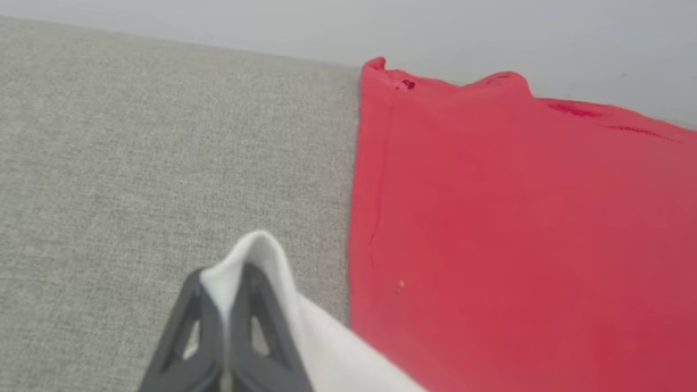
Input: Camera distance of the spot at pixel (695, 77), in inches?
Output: about 24 inches
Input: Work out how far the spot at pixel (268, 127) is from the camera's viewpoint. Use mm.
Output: about 274 millimeters
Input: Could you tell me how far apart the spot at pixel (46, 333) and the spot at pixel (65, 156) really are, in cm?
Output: about 9 centimeters
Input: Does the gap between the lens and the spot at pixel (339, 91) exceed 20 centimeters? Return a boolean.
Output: true
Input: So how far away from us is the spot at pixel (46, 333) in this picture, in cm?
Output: about 15 centimeters
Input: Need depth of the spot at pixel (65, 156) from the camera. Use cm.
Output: about 22 centimeters
